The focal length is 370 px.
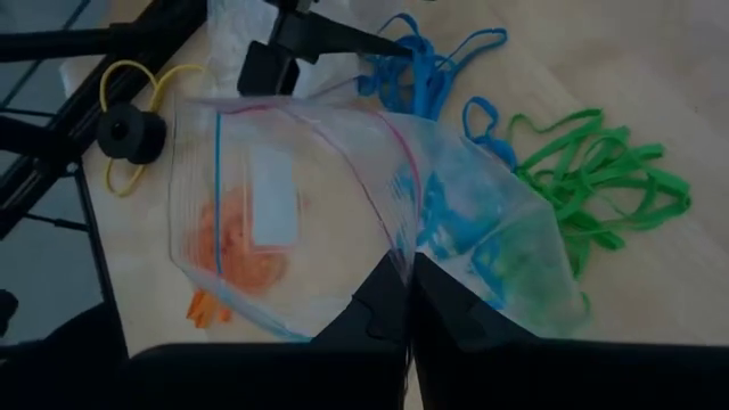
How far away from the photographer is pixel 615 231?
23.6 centimetres

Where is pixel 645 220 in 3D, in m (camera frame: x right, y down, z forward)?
(0.174, 0.009, 0.229)

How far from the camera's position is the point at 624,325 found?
0.748 feet

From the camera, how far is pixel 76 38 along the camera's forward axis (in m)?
0.419

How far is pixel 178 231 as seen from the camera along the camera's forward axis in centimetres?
41.2

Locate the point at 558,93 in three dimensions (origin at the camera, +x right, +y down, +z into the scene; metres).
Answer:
(0.139, -0.081, 0.266)

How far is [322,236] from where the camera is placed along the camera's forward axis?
0.328 meters

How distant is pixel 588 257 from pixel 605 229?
0.84 inches

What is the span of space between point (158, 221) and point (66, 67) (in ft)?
1.205

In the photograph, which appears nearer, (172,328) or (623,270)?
(623,270)

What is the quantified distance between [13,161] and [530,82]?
0.698 metres

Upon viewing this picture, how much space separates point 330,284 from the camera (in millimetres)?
317

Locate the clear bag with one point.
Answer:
(343, 216)

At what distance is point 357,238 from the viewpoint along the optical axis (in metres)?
0.313

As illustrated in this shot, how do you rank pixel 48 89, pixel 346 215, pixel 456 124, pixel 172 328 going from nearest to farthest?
1. pixel 456 124
2. pixel 346 215
3. pixel 172 328
4. pixel 48 89

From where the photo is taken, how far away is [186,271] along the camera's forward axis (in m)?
0.397

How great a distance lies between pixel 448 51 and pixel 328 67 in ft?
0.374

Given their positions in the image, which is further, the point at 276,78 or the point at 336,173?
the point at 336,173
